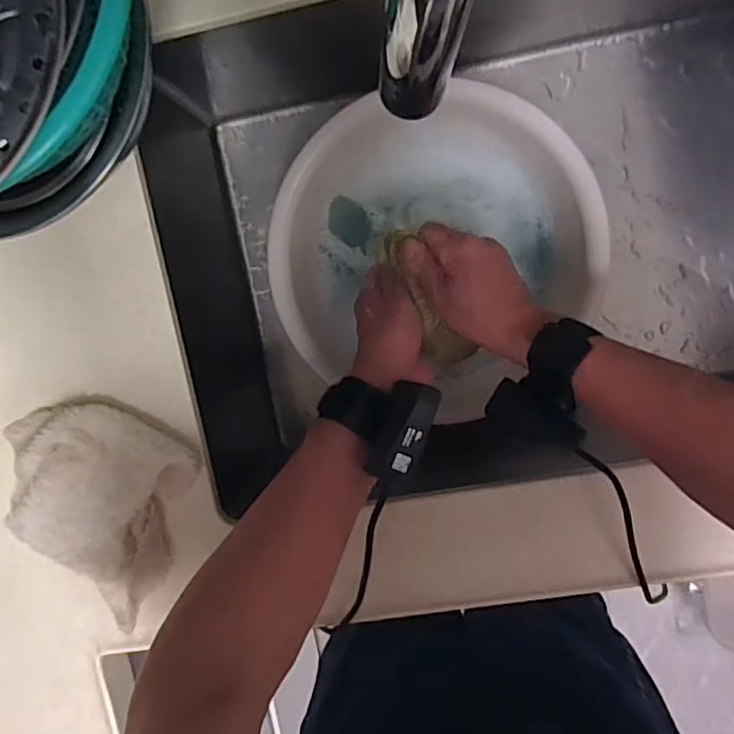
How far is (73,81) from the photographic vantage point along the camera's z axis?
0.922 feet

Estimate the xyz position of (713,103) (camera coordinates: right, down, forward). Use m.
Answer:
(0.360, -0.274, 0.627)

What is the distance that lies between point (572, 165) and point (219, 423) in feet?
1.512

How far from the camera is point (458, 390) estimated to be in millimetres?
582

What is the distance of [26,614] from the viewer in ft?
1.725

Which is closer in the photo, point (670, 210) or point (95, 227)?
point (95, 227)

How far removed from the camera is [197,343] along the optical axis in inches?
27.12

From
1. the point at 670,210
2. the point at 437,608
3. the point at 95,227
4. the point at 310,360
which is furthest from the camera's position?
the point at 670,210

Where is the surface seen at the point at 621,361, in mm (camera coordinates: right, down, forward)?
(165, -4, 393)

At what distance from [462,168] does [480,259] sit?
17.5 cm

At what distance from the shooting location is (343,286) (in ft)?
2.119

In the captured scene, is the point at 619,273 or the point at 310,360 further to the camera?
the point at 619,273

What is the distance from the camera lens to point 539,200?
23.96 inches

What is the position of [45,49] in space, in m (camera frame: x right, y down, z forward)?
(-0.152, -0.151, 0.281)

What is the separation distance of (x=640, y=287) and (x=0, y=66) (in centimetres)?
60.5

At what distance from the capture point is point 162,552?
0.500m

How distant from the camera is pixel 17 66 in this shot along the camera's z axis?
0.281 metres

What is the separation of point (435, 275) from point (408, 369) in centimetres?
7.9

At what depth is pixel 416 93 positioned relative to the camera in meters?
0.201

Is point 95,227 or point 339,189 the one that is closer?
point 95,227

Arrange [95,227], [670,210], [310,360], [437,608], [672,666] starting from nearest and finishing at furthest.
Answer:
[95,227]
[437,608]
[310,360]
[670,210]
[672,666]

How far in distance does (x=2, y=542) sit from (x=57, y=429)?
0.122 m

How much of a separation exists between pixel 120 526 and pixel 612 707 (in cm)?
52.3
